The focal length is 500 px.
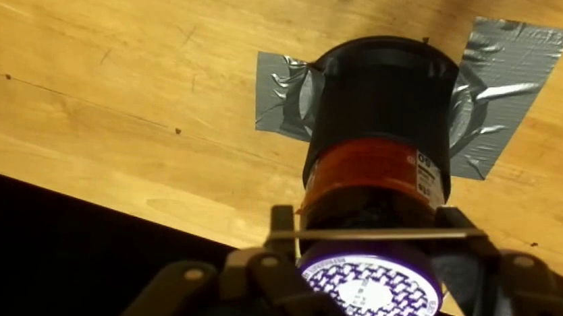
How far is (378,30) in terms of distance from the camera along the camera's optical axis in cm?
28.3

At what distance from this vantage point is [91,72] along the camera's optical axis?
1.191ft

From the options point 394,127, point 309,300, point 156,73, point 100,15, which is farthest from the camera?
point 156,73

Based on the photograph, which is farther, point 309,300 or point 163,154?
point 163,154

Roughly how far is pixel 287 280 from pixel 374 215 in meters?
0.117

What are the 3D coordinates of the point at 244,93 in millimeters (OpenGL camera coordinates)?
(-26, 45, -345)

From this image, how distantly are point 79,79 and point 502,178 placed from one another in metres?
0.319

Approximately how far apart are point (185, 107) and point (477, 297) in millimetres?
277

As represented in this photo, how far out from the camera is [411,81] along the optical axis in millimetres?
280

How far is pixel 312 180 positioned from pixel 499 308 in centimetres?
15.7

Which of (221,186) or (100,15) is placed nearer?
(100,15)

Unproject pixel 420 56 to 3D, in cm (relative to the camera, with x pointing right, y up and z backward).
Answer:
(7.9, 5.8, -28.3)

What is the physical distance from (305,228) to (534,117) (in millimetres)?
168

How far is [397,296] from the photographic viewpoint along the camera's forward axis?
0.230m

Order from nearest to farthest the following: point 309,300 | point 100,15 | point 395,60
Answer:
point 309,300 < point 395,60 < point 100,15

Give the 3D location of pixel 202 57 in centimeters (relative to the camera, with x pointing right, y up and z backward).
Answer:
(-5.2, 6.7, -32.8)

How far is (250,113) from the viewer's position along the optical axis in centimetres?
36.0

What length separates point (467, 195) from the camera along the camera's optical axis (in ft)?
1.231

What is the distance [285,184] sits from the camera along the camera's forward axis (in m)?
0.417

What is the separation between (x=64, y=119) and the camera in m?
0.418

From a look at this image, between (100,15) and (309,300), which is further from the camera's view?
(100,15)

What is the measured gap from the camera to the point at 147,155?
0.430 metres

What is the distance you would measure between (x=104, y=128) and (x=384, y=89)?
0.248 metres
